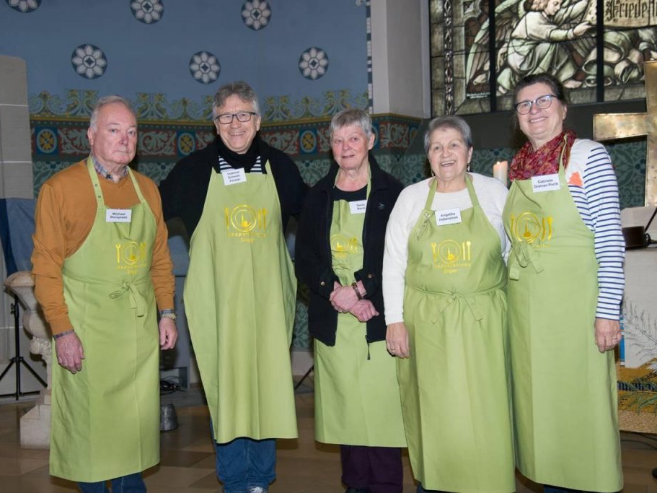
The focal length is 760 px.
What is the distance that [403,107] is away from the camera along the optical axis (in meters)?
6.14

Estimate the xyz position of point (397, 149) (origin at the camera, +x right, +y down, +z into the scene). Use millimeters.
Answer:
(552, -771, 6093)

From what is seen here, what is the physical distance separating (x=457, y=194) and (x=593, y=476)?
1.13 meters

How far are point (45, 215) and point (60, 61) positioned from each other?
3.67 m

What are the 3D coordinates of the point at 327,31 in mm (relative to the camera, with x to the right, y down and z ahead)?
(-12, -1749, 6207)

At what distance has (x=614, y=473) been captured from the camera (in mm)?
2729

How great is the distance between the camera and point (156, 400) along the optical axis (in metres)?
3.02

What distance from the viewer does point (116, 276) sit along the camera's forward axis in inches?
112

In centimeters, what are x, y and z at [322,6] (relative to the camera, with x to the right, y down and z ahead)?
(-5, -196, 624)

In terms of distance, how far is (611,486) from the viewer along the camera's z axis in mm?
2721

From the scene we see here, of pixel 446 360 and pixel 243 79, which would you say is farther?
pixel 243 79

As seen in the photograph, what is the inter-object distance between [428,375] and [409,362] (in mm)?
130

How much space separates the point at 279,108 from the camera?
21.0 feet

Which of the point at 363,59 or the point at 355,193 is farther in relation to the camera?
the point at 363,59

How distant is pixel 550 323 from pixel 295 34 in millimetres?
4295

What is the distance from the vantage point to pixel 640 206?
504 cm

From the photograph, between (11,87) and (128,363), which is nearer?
(128,363)

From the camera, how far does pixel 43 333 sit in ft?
15.4

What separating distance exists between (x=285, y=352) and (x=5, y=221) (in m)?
3.30

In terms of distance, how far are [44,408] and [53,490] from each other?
0.97m

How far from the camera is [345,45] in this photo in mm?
6143
